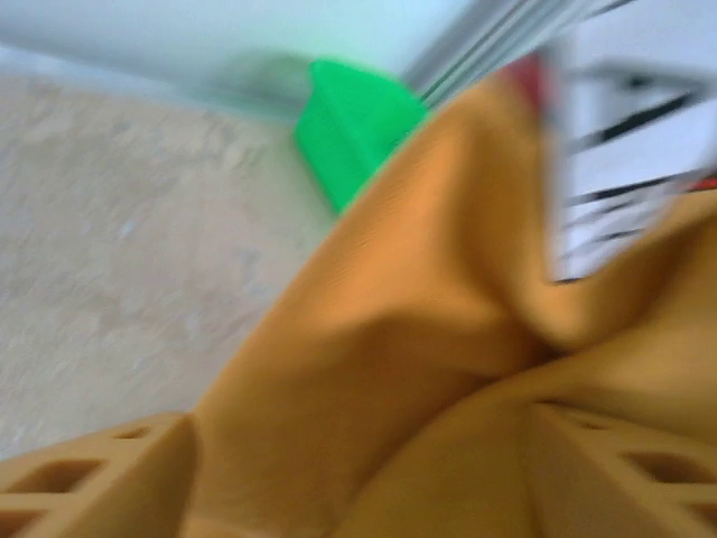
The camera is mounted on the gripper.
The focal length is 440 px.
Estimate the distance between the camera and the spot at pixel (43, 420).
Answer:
Looks like 0.261 m.
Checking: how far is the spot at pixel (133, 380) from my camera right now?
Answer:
0.306 m from the camera.
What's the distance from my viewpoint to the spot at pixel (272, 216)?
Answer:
Roughly 0.487 m from the viewpoint.
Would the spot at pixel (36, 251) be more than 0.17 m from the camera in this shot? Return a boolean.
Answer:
True
